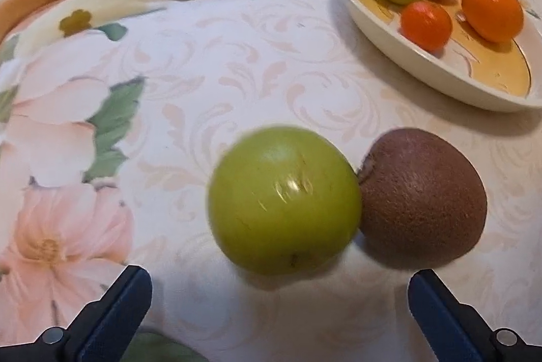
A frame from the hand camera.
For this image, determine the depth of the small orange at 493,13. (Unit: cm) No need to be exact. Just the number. 18
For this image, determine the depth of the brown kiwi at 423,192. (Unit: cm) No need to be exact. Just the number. 10
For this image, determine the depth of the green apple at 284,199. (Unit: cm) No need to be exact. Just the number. 9
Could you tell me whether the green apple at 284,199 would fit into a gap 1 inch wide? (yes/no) No
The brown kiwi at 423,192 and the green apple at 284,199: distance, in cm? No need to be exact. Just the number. 5
